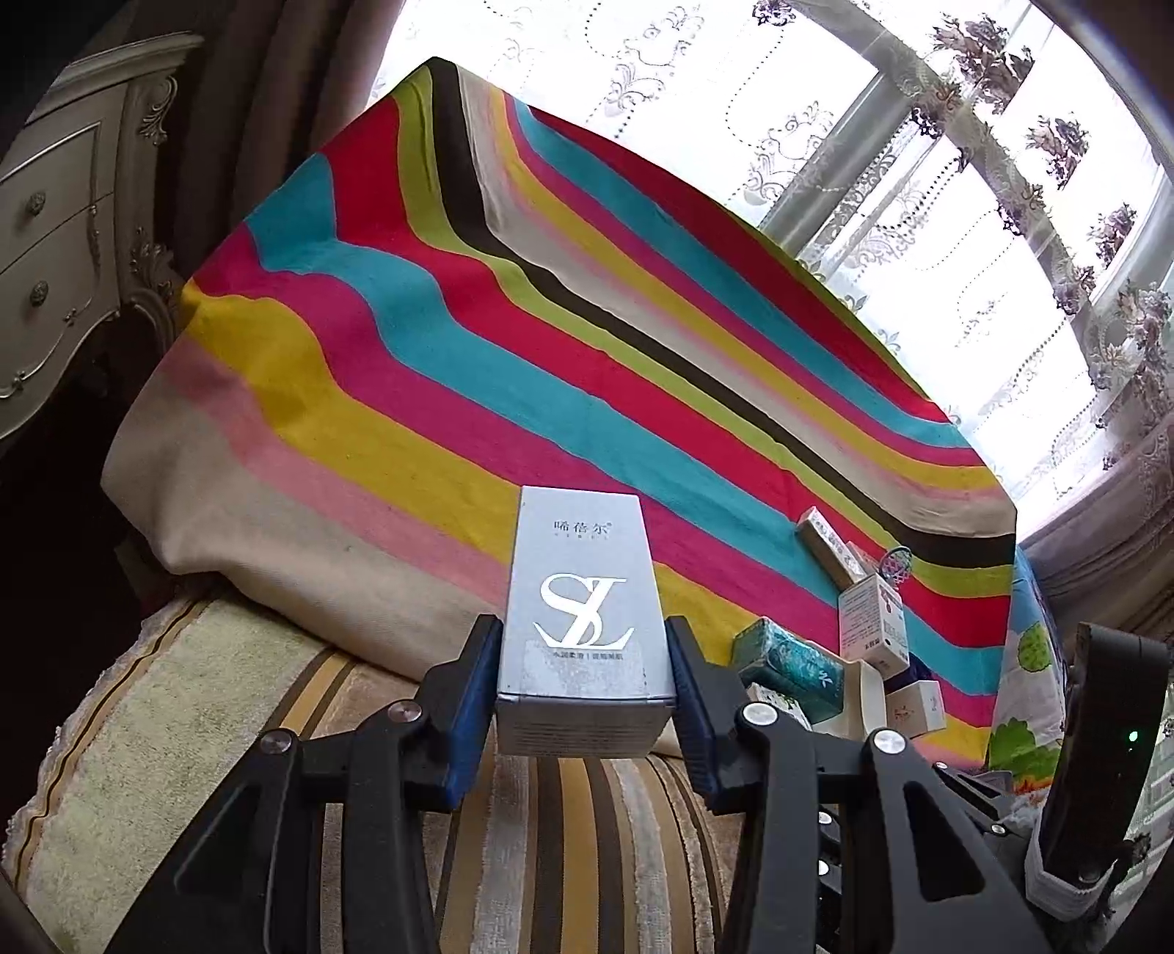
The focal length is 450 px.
Suppose the image is cut in two down the middle and only the left piece is saved. Is the white medicine box at 870,607 in the saved piece? Answer: No.
Were the photo reflected across its horizontal midline, where would the white medicine box at 870,607 end up, right or left? Answer: Right.
